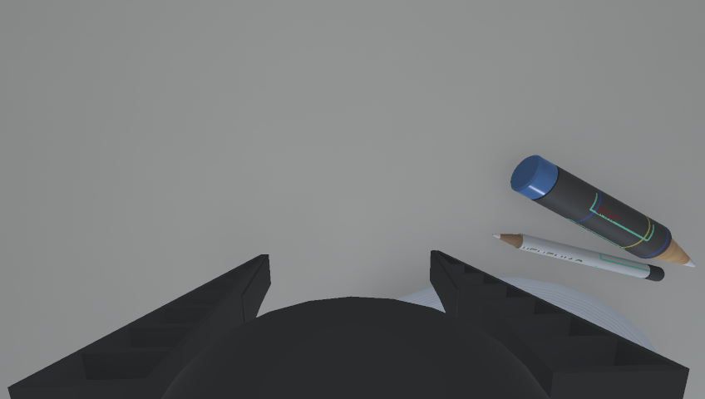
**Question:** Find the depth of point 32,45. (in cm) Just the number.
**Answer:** 13.9

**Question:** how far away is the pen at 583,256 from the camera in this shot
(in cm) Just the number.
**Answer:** 16.2

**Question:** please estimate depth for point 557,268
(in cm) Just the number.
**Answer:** 17.1

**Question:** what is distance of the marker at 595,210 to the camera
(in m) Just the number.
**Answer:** 0.146

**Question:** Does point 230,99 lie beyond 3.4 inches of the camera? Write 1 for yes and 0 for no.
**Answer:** 1

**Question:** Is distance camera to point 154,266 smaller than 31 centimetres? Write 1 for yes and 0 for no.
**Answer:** 1

